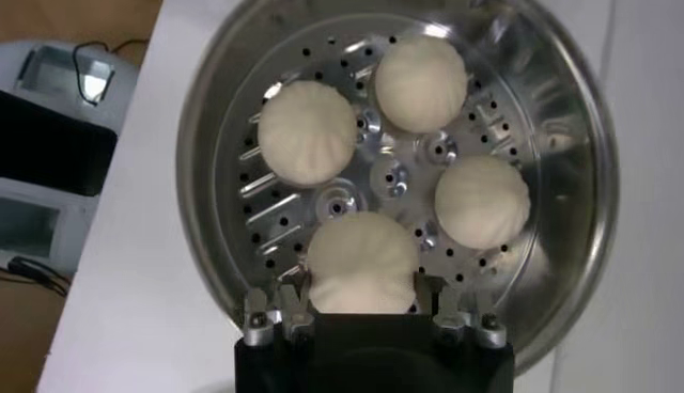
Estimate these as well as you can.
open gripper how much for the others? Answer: ~7.7 cm
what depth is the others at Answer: ~24.8 cm
